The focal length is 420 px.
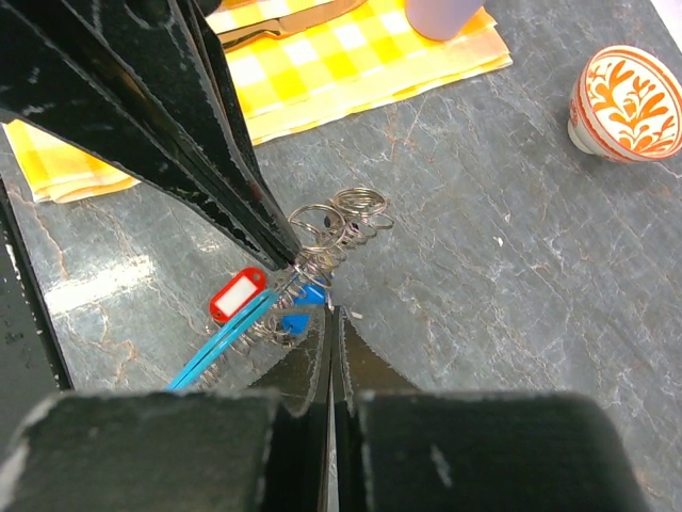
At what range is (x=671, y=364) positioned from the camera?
385mm

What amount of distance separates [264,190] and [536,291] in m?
0.322

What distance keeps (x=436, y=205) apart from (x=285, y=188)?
0.133 m

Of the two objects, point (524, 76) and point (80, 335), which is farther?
point (524, 76)

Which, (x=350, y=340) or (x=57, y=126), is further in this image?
(x=350, y=340)

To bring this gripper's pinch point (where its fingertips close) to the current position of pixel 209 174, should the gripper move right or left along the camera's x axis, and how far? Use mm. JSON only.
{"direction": "left", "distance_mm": 31}

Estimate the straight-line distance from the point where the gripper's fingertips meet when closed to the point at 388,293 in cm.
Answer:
19.4

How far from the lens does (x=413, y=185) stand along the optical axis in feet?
1.203

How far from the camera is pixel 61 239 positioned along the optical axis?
0.959 feet

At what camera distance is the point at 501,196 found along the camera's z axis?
1.262 feet

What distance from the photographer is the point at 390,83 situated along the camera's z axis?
38.0 cm

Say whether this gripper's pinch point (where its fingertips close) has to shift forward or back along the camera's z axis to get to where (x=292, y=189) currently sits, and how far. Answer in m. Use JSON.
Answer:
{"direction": "forward", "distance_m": 0.191}

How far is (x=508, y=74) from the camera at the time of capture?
1.382ft

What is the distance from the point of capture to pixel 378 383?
8.2cm

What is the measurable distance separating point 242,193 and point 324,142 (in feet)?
0.848

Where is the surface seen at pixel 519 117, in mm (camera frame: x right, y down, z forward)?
(179, -138, 411)

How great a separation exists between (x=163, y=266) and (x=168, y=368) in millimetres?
73

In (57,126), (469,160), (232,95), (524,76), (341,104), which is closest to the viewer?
(57,126)

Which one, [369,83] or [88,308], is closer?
[88,308]

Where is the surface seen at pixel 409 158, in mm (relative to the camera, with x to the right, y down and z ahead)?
(63, -88, 372)

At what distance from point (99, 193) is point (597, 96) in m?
0.465

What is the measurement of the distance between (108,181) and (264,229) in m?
0.238

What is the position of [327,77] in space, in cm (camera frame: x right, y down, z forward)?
(-1.0, -15.8, 36.5)

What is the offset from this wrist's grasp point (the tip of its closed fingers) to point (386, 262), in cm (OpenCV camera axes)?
(4.1, -1.6, 19.5)

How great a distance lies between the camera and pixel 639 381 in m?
0.373

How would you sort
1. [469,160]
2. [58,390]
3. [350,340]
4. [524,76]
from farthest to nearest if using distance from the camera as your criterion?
[524,76] → [469,160] → [58,390] → [350,340]

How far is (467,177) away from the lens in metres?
0.381
